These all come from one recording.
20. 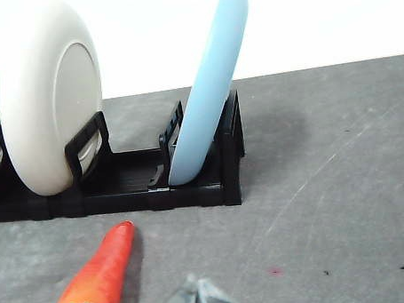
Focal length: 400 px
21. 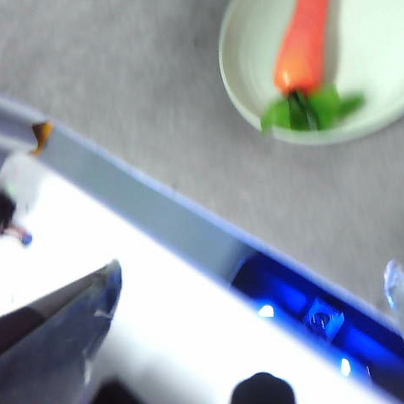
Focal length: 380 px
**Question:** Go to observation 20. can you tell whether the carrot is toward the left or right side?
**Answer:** left

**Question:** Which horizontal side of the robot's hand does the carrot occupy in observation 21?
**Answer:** right

